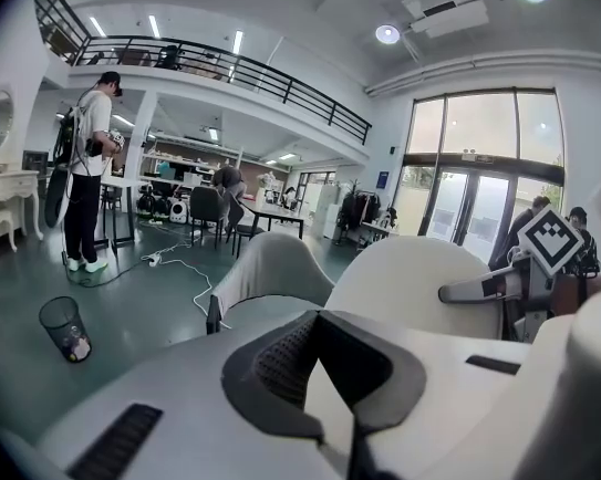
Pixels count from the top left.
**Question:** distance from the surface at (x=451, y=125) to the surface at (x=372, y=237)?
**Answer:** Looks like 3.27 m.

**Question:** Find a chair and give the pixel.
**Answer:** (x=277, y=271)

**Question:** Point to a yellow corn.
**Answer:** I can't see the yellow corn here.

